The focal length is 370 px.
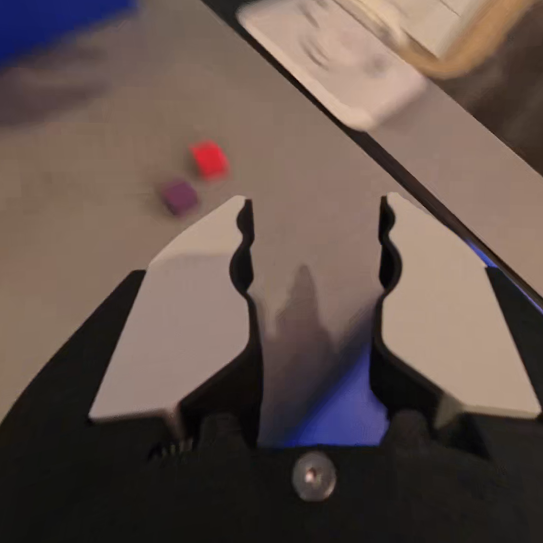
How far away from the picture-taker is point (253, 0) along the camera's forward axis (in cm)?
47.1

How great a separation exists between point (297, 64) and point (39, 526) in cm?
48.9

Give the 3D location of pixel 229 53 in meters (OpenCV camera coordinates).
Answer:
(-0.051, -0.275, 0.436)

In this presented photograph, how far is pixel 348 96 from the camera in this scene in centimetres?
43.6

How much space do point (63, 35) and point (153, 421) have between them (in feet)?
1.61

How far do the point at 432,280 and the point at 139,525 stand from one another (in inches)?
2.75

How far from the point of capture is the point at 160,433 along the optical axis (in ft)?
0.22

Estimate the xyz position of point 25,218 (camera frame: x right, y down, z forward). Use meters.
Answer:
(-0.210, -0.051, 0.352)

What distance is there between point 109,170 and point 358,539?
38.9 centimetres

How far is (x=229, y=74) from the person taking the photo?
42.7 cm

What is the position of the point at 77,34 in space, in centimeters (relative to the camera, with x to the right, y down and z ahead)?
(-21.7, -27.3, 41.6)

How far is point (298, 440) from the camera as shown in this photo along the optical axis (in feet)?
0.91

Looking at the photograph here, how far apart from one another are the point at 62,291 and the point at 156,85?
0.785 ft

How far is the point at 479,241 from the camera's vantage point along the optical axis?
39.9cm

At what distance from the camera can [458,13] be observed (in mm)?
260

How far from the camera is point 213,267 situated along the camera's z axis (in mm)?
97

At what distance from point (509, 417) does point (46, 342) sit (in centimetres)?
33.9

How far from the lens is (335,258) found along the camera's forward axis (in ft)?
1.22
